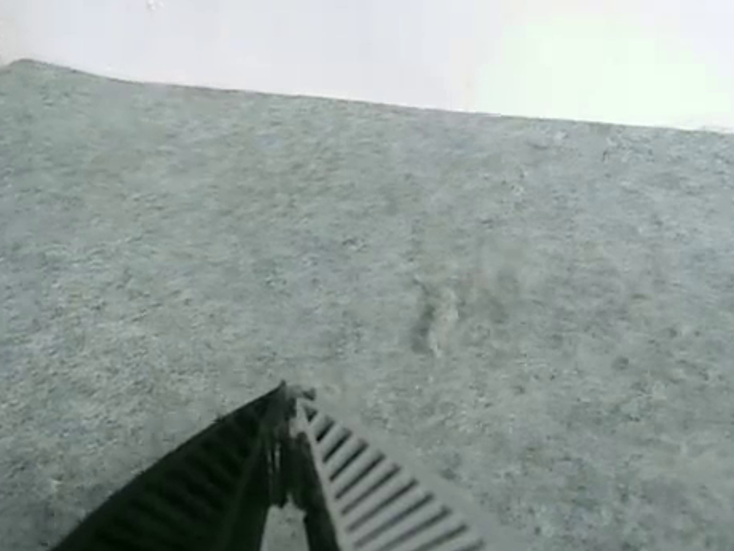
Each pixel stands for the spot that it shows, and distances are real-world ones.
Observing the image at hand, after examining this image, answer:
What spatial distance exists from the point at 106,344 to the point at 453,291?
0.442 feet

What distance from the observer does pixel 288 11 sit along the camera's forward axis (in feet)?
1.28

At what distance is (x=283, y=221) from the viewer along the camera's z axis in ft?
1.06

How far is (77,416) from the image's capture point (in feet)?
0.77

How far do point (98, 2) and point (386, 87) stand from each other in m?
0.17

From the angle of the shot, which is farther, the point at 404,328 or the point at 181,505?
the point at 404,328

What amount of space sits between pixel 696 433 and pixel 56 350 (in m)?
0.22

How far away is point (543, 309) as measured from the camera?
282mm

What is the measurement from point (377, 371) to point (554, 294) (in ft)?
0.27

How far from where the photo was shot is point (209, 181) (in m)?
0.35

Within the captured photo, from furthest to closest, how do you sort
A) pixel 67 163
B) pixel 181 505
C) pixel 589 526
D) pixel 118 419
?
pixel 67 163, pixel 118 419, pixel 589 526, pixel 181 505

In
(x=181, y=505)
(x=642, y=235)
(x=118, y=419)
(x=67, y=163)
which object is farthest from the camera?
(x=67, y=163)

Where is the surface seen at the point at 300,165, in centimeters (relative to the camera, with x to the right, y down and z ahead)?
(-3.3, -5.5, 36.1)

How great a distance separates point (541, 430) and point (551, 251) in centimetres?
9.8

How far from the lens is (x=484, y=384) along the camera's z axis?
0.25 meters

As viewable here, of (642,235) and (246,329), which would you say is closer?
(246,329)

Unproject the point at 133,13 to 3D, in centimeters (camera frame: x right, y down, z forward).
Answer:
(-13.2, -14.8, 40.6)

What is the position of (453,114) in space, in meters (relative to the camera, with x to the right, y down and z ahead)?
(0.048, -0.089, 0.407)

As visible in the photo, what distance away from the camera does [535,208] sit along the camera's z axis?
1.103 ft

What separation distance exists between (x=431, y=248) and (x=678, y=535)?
146 millimetres

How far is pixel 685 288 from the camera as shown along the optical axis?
11.58 inches

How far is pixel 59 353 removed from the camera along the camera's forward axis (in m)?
0.26

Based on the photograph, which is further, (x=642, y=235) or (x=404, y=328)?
(x=642, y=235)
